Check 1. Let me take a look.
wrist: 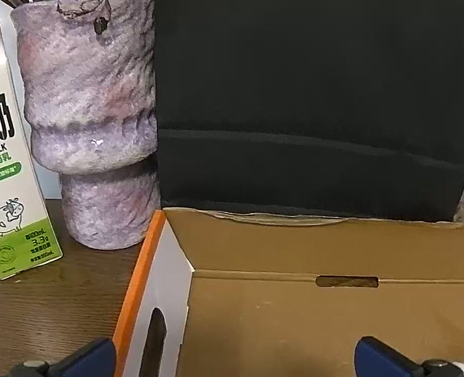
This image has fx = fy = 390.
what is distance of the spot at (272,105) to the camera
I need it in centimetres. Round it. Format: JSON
{"estimate_cm": 28}
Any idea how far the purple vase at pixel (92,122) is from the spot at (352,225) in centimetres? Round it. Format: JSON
{"estimate_cm": 22}
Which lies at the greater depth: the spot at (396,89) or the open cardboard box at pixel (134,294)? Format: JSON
{"estimate": "spot at (396,89)"}
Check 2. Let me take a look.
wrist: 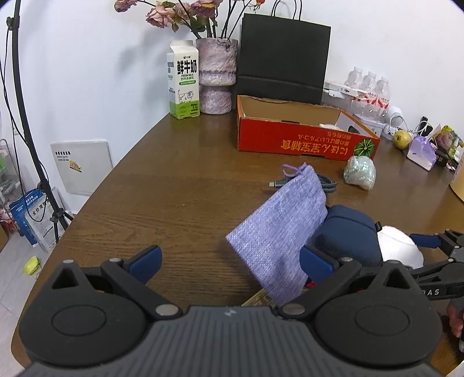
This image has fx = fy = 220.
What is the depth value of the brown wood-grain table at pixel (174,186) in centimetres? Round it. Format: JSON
{"estimate_cm": 33}
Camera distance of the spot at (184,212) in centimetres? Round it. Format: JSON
{"estimate_cm": 28}
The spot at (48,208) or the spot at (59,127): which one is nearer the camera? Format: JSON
{"estimate": "spot at (59,127)"}
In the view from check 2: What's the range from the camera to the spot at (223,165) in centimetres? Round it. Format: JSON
{"estimate_cm": 39}
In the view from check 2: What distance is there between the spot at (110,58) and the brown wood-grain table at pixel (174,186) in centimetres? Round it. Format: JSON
{"estimate_cm": 69}
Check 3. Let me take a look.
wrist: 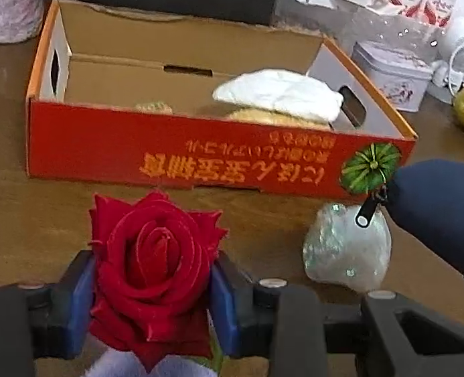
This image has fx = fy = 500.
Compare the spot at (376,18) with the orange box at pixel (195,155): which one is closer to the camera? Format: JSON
{"estimate": "orange box at pixel (195,155)"}
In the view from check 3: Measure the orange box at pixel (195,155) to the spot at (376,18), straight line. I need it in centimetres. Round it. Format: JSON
{"estimate_cm": 42}
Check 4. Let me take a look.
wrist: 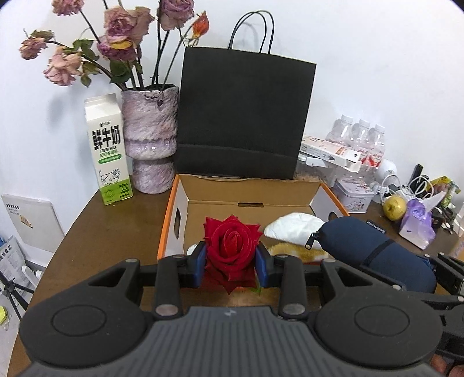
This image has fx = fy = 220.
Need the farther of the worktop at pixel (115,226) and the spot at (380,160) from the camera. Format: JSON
{"estimate": "spot at (380,160)"}
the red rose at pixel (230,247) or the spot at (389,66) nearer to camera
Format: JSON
{"estimate": "red rose at pixel (230,247)"}
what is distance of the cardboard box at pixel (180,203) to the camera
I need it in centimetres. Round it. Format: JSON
{"estimate_cm": 40}
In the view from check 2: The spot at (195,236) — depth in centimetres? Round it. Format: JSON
{"estimate_cm": 25}
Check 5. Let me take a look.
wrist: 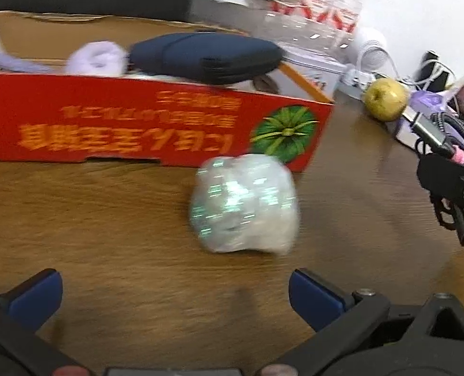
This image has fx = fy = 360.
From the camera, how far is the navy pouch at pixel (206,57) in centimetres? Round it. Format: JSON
{"estimate_cm": 22}
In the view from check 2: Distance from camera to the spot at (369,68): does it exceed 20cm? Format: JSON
{"estimate": true}
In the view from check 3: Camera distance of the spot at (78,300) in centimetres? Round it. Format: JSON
{"estimate_cm": 11}
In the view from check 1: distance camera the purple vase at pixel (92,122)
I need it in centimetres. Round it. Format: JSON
{"estimate_cm": 28}
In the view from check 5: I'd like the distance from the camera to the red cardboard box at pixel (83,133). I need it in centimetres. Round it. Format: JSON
{"estimate_cm": 22}
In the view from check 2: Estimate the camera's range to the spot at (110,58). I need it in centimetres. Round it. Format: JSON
{"estimate_cm": 61}
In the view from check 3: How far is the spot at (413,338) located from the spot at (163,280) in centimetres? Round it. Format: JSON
{"estimate_cm": 7}
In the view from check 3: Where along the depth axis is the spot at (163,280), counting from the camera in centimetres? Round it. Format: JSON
{"estimate_cm": 14}
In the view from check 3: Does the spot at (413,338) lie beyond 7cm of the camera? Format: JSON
{"estimate": true}
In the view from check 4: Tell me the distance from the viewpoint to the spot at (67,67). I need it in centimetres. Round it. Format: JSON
{"estimate_cm": 23}
